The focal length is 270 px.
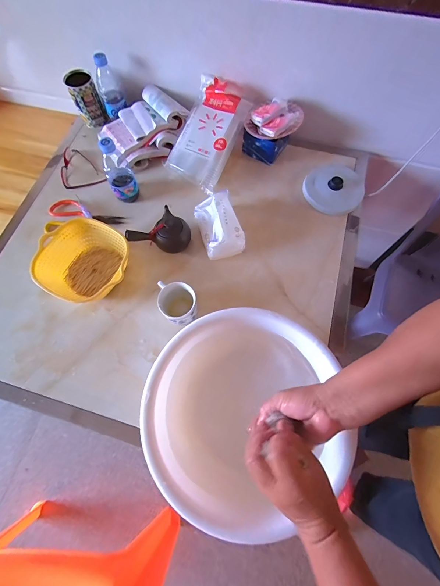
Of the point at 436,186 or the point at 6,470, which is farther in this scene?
the point at 6,470

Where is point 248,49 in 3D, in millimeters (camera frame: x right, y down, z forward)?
(67, -566, 640)

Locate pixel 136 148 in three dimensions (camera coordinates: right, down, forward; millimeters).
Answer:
(-218, -378, 718)

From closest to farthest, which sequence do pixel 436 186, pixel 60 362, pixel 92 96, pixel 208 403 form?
pixel 208 403
pixel 60 362
pixel 92 96
pixel 436 186

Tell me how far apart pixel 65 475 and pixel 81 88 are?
126.3cm

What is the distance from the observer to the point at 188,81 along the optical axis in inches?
29.29

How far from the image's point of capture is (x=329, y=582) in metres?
0.275

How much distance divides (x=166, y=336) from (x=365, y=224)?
89.3 centimetres

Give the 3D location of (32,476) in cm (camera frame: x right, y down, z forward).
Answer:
(-70.0, 68.4, 102.5)

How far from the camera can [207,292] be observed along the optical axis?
0.625 m

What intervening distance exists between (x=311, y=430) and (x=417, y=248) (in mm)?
873

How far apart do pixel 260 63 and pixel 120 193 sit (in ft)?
1.515

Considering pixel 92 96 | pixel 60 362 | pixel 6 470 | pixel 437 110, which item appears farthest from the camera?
pixel 6 470

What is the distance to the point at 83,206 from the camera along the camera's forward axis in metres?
0.686

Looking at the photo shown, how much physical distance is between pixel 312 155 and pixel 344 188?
0.467 ft

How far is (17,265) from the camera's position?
0.644m

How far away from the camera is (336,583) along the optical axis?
0.890 ft

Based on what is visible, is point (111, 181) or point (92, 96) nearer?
point (111, 181)

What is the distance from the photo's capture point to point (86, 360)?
0.580 m

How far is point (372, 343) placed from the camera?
108.5 centimetres

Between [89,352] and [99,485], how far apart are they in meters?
0.748

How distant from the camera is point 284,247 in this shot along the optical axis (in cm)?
67.3

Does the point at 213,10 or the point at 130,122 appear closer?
the point at 213,10
